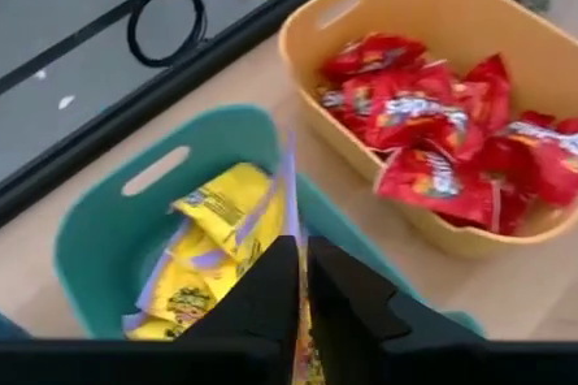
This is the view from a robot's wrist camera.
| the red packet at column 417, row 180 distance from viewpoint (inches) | 9.6 |
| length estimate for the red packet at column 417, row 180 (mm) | 62 |
